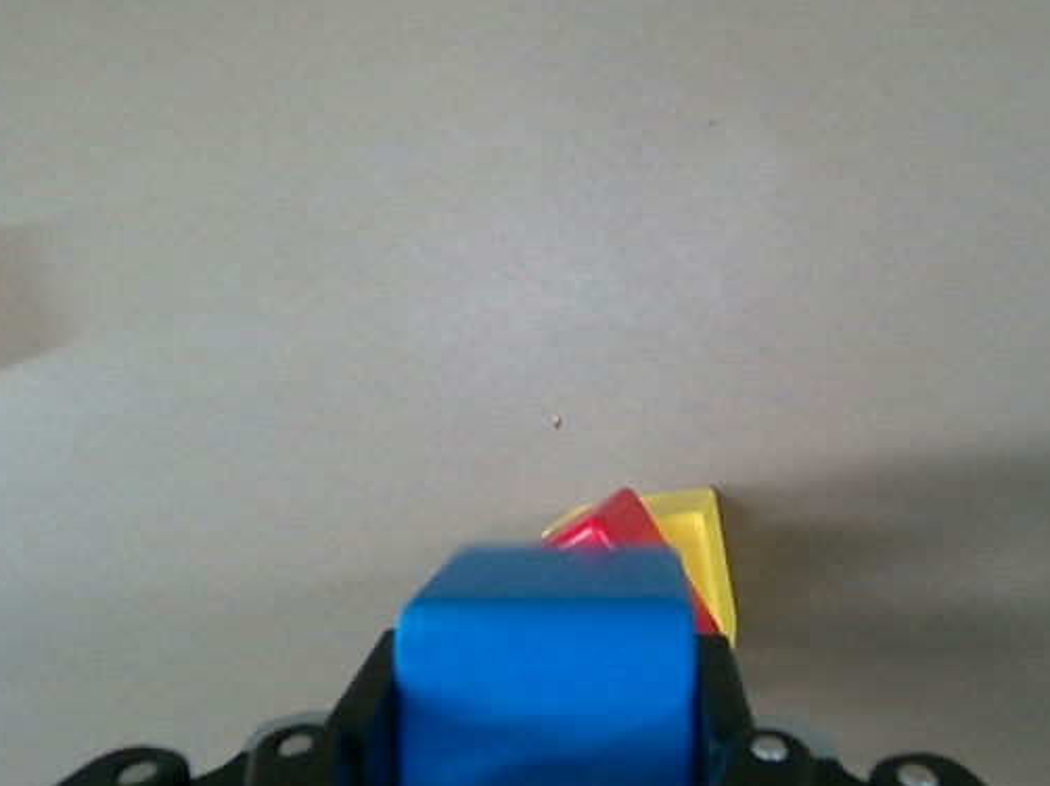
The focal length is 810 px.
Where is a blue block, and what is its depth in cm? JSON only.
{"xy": [546, 663], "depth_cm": 12.8}
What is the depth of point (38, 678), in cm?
32.2
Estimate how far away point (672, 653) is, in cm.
12.8
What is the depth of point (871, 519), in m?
0.267
